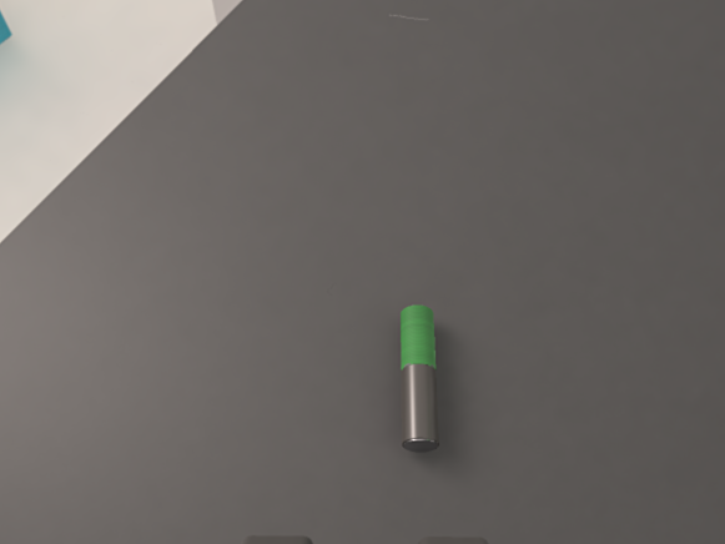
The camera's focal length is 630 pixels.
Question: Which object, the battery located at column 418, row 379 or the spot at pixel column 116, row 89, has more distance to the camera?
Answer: The spot at pixel column 116, row 89

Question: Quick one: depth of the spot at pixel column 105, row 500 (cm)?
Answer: About 17.2 cm

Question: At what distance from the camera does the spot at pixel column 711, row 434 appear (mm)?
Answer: About 182 mm

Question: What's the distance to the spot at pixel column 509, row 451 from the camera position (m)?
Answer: About 0.180 m

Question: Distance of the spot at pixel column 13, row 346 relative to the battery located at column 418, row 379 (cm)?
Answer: About 12.8 cm

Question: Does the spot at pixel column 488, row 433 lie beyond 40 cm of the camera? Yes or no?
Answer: No

